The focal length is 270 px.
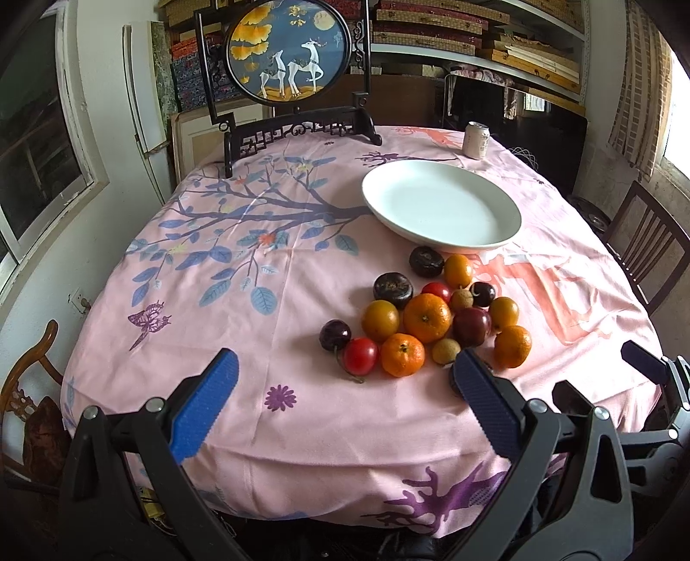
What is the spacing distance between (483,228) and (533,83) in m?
1.46

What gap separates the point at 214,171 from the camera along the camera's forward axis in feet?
1.77

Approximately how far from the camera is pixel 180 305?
27.1 cm

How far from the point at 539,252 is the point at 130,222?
1583 mm

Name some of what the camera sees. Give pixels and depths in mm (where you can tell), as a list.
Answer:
- framed deer screen (289, 47)
- pink printed tablecloth (224, 276): 303 mm
- round table (301, 414): 190 mm

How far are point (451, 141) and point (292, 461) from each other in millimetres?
796

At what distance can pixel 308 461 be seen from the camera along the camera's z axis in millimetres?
148

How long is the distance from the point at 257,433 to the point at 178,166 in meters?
1.61

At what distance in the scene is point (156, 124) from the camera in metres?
1.04

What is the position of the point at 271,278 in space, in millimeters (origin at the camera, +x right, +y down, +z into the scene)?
(-86, 6, 299)

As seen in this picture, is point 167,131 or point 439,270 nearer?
point 439,270

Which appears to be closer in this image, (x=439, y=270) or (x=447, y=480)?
(x=447, y=480)

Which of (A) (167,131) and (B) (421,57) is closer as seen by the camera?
(B) (421,57)

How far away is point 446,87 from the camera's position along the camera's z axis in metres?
0.97

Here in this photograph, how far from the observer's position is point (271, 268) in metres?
0.31

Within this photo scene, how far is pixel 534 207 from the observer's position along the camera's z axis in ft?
1.34

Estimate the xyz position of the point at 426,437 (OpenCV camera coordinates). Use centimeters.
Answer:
(5.7, 11.5, 15.4)

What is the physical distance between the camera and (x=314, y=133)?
2.194 ft
